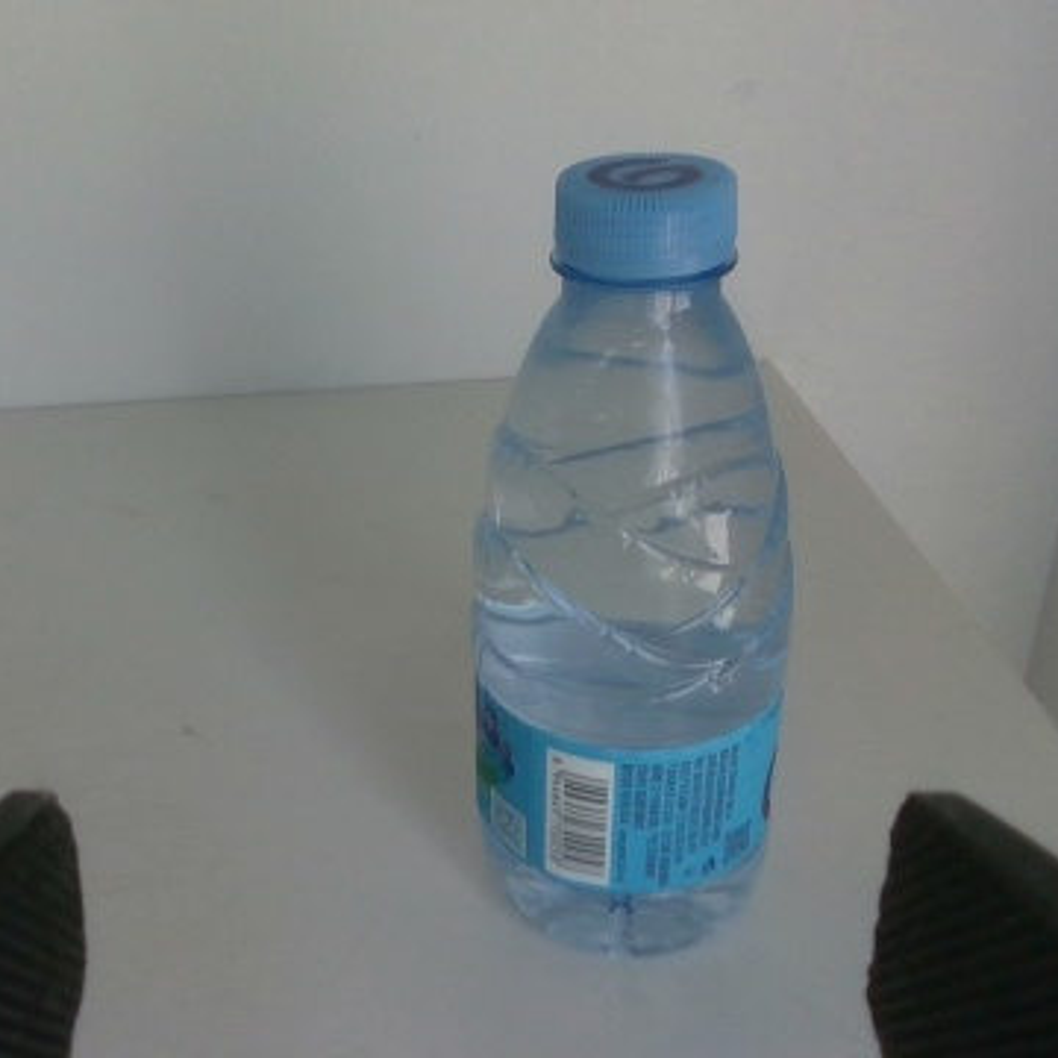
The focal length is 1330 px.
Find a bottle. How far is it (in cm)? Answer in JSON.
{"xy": [630, 527], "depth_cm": 24.9}
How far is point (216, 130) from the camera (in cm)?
50.5
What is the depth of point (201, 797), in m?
0.346
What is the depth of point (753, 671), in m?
0.264
